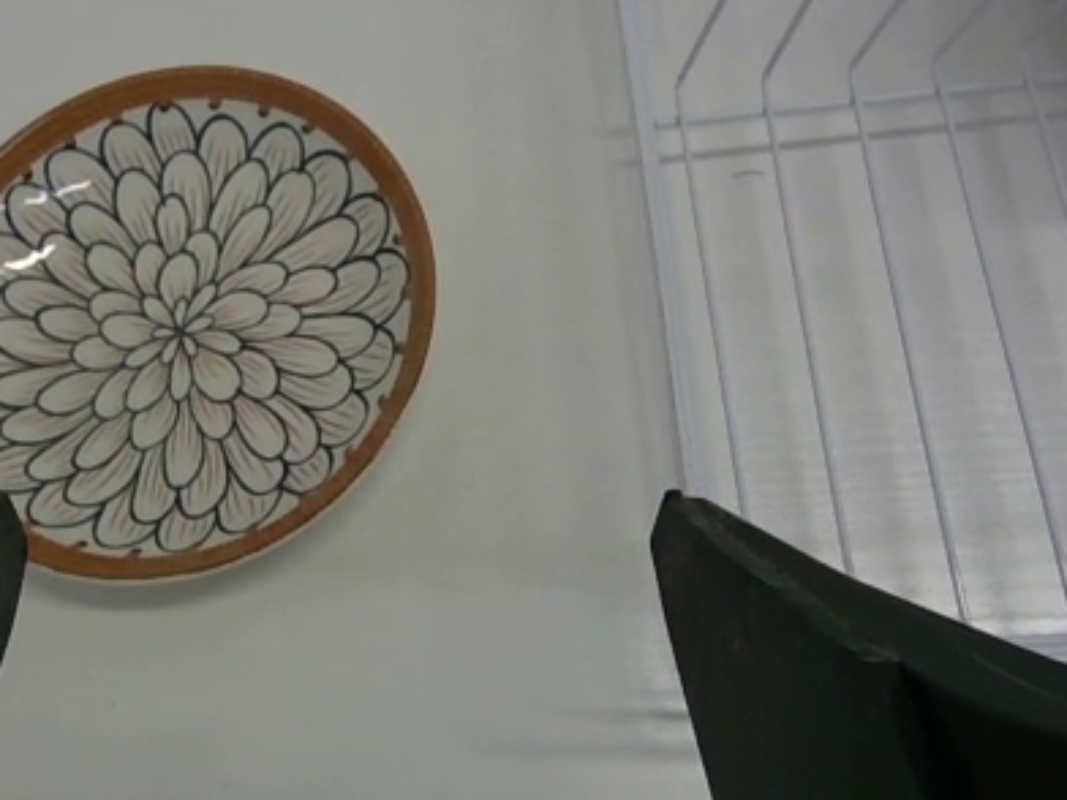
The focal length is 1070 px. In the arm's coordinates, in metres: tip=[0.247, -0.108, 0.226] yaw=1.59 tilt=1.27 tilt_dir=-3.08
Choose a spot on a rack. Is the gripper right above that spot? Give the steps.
Rack: pixel (943, 137)
Where the gripper would land: (448, 704)
Error right in the image ≈ 0.192 m
Error up in the image ≈ 0.198 m
Image right, in the arm's axes = (cos(yaw), sin(yaw)) = (cos(1.59), sin(1.59)) = (-0.019, 1.000)
Image up, in the arm's axes = (-sin(yaw), cos(yaw)) = (-1.000, -0.019)
Move = error right × image right + error up × image up = 0.192 × (-0.019, 1.000) + 0.198 × (-1.000, -0.019) = (-0.202, 0.188) m
Goal = tip + move = (0.247, -0.108) + (-0.202, 0.188) = (0.045, 0.080) m
Length of the move = √((-0.202)² + 0.188²) = 0.276 m
Lined up (within 0.02 m)? 0.276 ≥ 0.02, so no
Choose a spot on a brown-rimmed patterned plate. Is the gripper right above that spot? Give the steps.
Brown-rimmed patterned plate: pixel (172, 295)
Where the gripper would land: (448, 704)
Error right in the image ≈ -0.103 m
Error up in the image ≈ 0.156 m
Image right, in the arm's axes = (cos(yaw), sin(yaw)) = (cos(1.59), sin(1.59)) = (-0.019, 1.000)
Image up, in the arm's axes = (-sin(yaw), cos(yaw)) = (-1.000, -0.019)
Move = error right × image right + error up × image up = -0.103 × (-0.019, 1.000) + 0.156 × (-1.000, -0.019) = (-0.154, -0.106) m
Goal = tip + move = (0.247, -0.108) + (-0.154, -0.106) = (0.093, -0.214) m
Length of the move = √((-0.154)² + (-0.106)²) = 0.187 m
Lined up (within 0.02 m)? 0.187 ≥ 0.02, so no
